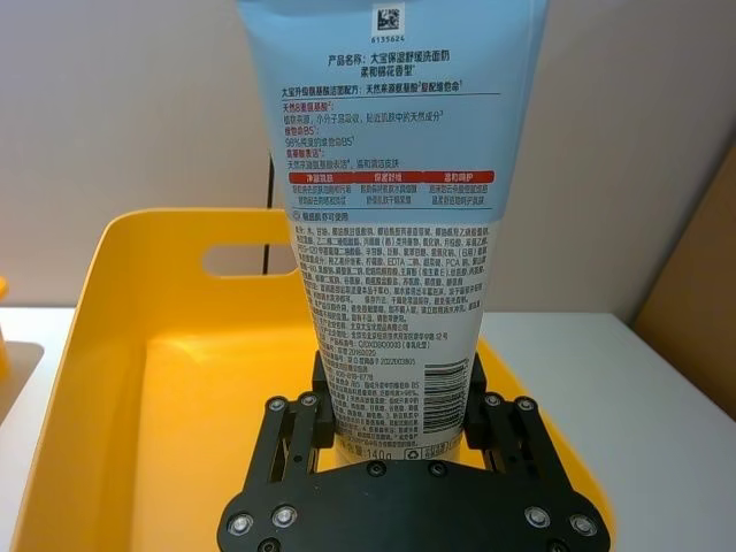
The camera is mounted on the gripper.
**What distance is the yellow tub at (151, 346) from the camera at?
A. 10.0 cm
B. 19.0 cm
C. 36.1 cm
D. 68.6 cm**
C. 36.1 cm

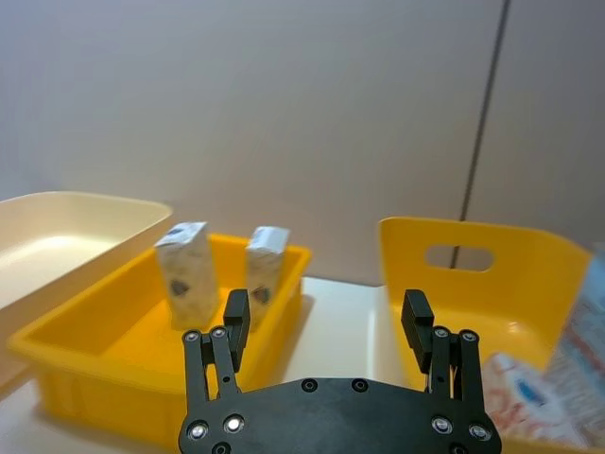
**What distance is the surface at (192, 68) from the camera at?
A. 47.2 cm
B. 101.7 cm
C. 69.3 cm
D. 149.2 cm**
A. 47.2 cm

